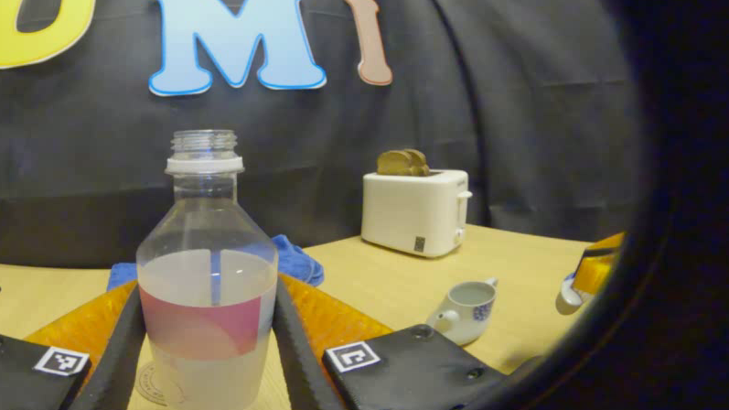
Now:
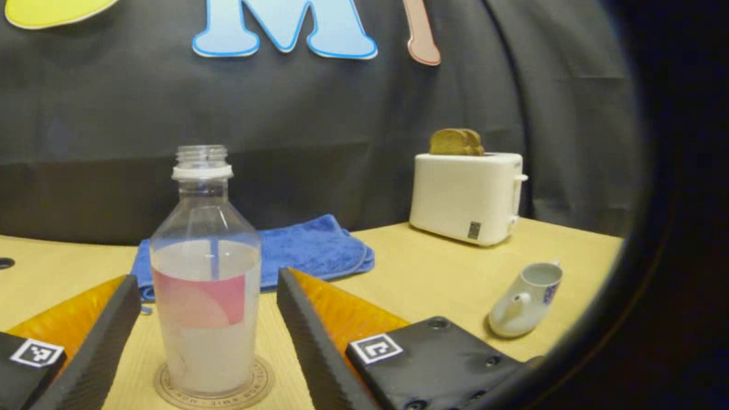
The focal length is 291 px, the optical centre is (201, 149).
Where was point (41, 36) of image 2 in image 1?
[7, 75]
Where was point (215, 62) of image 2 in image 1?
[170, 100]
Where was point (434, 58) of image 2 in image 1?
[385, 78]
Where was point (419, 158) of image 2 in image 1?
[367, 178]
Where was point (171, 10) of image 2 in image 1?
[129, 47]
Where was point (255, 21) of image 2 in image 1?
[208, 57]
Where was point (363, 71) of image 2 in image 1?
[312, 99]
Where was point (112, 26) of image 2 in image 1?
[74, 65]
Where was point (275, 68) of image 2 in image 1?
[227, 102]
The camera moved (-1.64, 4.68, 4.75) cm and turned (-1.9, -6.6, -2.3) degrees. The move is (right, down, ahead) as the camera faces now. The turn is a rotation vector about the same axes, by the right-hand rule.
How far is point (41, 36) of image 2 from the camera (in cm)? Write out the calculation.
In image 1: (7, 75)
Lens distortion: too large to triangulate
Depth by eye ≈ 46.9 cm
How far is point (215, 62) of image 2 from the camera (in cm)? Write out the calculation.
In image 1: (170, 100)
Lens distortion: too large to triangulate
Depth by eye ≈ 48.0 cm
